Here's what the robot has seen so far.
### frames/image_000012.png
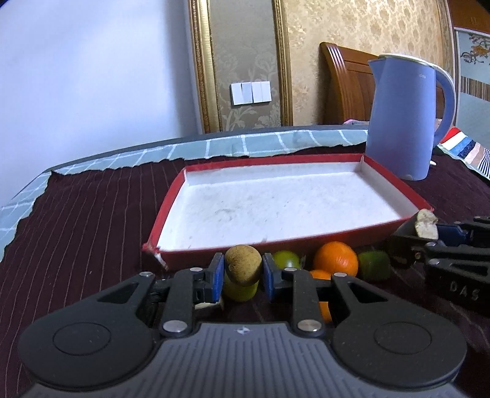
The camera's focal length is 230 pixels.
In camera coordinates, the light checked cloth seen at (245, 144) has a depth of 21.7 inches.
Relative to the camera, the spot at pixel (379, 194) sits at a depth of 12.2 inches.
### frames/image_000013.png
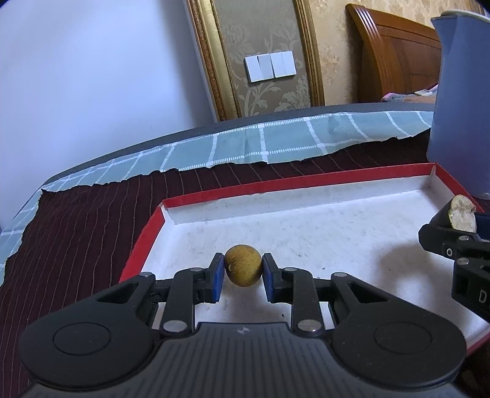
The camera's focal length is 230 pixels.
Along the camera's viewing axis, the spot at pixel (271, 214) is 9.1 inches out.
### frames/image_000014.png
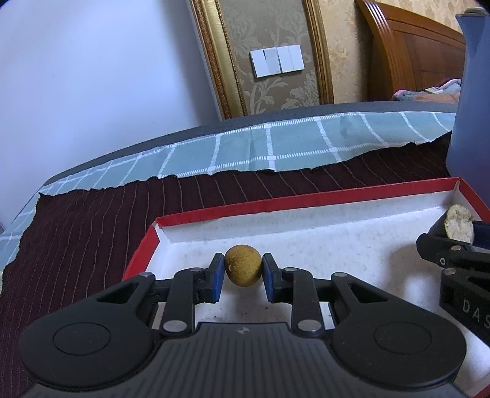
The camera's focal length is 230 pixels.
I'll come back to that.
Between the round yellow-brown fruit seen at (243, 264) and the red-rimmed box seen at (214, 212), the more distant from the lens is the red-rimmed box.
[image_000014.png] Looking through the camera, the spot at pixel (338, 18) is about 23.6 inches away.
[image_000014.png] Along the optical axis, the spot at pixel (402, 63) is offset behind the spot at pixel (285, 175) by 13.8 inches.
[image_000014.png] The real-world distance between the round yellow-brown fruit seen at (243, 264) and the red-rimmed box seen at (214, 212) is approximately 2.8 inches.
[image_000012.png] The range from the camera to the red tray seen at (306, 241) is 7.9 inches.
